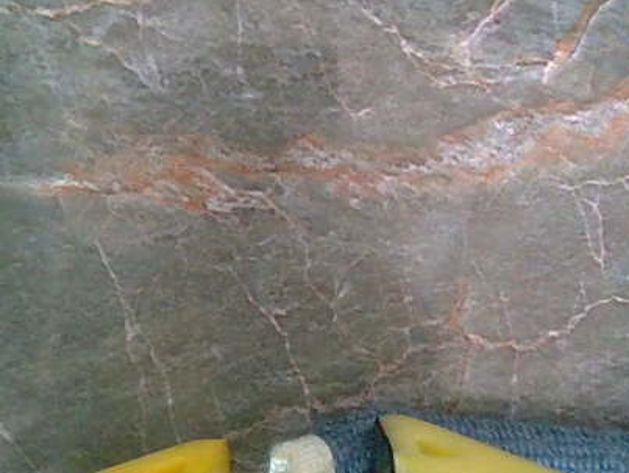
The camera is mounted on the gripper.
> What distance separates the spot at (554, 277) from the camera in m? Tell me briefly.
Estimated at 0.096 meters.
> Give the depth of the spot at (152, 78) relative to the camera. Report lengths in m. Tell me briefly.
Maybe 0.083 meters.
> So how far away from us is the spot at (614, 417) in this picture in m? Answer in a sentence.
I'd say 0.102 meters.
> How much distance separates the camera from the spot at (484, 189) in m? Answer in a sentence.
I'd say 0.092 meters.
